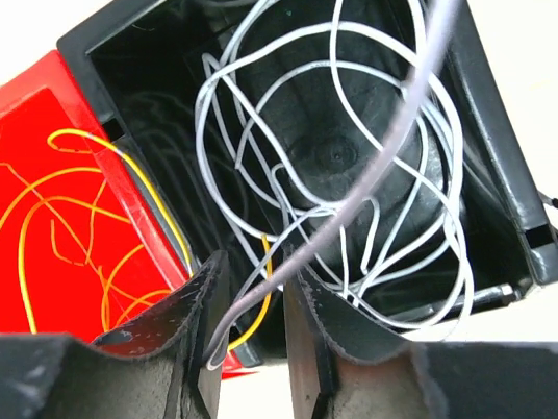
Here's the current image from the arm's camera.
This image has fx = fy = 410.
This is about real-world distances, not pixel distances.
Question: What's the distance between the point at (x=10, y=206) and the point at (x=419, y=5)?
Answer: 20.9 cm.

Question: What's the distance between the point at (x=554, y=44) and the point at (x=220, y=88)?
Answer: 15.1 cm.

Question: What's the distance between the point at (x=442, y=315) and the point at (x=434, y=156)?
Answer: 7.3 cm.

